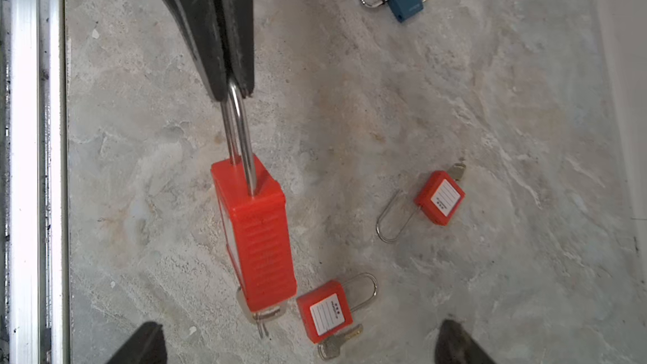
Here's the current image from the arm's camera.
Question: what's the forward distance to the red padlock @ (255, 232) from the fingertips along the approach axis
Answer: 43 millimeters

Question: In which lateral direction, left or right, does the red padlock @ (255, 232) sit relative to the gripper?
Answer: left

